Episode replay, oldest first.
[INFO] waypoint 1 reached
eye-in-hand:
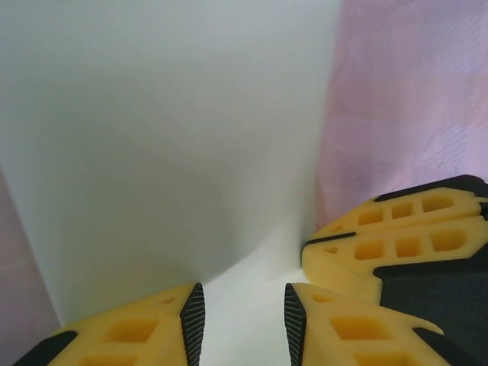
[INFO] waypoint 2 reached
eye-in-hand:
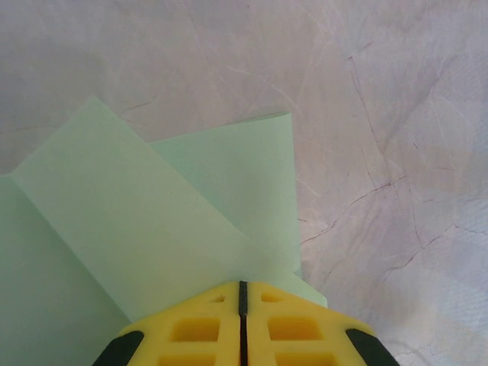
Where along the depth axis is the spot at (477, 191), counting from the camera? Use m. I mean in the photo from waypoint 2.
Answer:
0.191 meters
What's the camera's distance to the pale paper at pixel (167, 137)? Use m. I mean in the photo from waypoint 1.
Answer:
0.077 meters
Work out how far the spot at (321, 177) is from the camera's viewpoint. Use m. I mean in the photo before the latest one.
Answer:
0.127 meters
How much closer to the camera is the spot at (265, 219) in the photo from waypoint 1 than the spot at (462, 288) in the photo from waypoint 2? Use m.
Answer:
0.105 meters
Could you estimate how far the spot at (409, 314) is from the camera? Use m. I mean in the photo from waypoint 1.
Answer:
0.091 meters
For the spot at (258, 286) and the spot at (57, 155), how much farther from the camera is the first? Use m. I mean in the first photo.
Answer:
0.052 meters
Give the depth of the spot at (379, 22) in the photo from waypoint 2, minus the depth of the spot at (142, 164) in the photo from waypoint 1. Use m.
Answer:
0.031 meters
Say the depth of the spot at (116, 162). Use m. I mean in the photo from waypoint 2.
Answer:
0.064 meters
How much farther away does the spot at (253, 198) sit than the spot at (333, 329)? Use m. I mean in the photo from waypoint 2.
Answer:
0.028 meters
